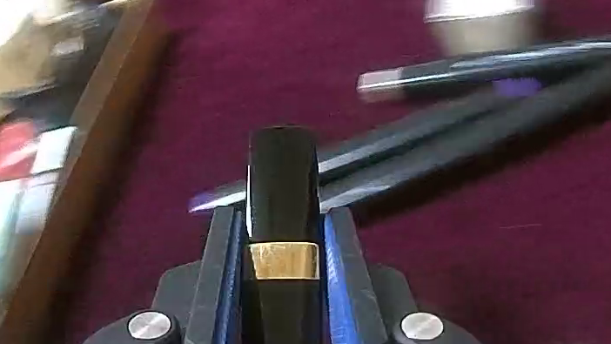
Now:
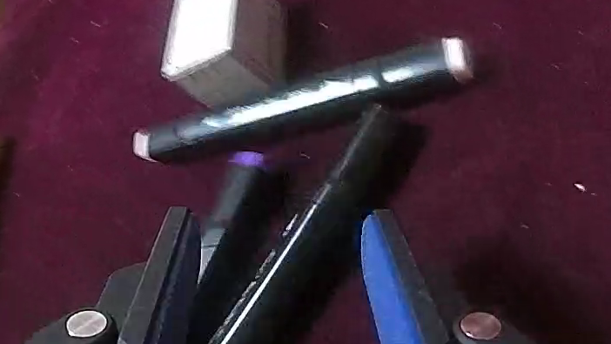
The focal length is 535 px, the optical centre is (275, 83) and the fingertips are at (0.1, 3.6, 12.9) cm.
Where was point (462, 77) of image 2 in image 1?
out of view
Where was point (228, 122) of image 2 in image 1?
[497, 61]
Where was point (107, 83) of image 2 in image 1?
[307, 4]
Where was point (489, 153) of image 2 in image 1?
out of view
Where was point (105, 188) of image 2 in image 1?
[306, 89]
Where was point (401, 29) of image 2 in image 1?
out of view
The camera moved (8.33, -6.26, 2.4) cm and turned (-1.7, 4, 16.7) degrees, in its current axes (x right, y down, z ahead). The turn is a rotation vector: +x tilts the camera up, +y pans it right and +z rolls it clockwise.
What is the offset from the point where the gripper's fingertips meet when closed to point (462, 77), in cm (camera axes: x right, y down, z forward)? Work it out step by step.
Same point in image 1: out of view, so can't triangulate
Estimated depth ~ 16.0 cm
Right of the camera ~ 5.9 cm
Down from the camera ~ -0.2 cm
Offset = (right, down, depth) - fingertips = (5.9, -0.2, 16.0) - (0.1, 3.6, 12.9) = (5.8, -3.8, 3.1) cm
Between the fingers? no
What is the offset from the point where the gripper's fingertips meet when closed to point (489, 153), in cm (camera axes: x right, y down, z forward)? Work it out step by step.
Same point in image 1: out of view, so can't triangulate
Estimated depth ~ 14.8 cm
Right of the camera ~ 6.3 cm
Down from the camera ~ 2.1 cm
Offset = (right, down, depth) - fingertips = (6.3, 2.1, 14.8) - (0.1, 3.6, 12.9) = (6.2, -1.5, 1.9) cm
Between the fingers? no
